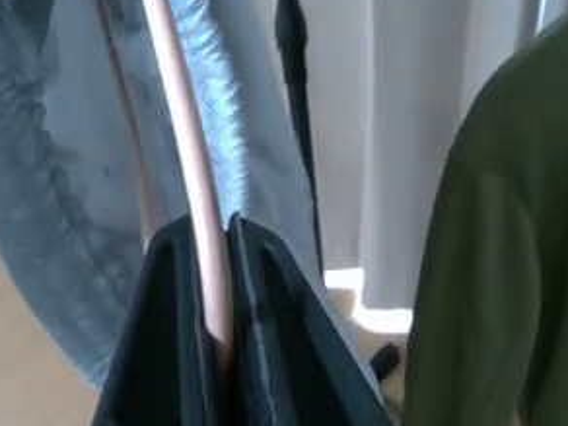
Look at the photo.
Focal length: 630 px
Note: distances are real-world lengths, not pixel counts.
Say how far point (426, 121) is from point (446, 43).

0.131 m.

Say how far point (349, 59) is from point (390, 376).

0.622 m.

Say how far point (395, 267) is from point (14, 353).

0.869 m.

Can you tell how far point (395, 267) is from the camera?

1.183 m.

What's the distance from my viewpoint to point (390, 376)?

1.231 m.

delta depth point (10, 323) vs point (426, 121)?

0.505 m.

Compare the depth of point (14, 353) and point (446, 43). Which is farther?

Point (14, 353).

